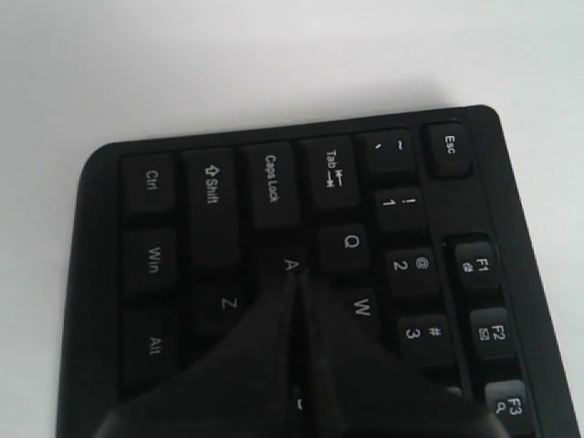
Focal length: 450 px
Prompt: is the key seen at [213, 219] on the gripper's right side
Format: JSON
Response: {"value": false}

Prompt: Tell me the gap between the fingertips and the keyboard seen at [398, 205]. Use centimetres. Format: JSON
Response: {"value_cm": 4.7}

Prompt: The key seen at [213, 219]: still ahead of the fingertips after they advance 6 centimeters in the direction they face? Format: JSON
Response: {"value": false}

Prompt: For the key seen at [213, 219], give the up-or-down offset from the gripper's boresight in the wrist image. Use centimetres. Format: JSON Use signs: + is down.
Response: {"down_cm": -2.1}

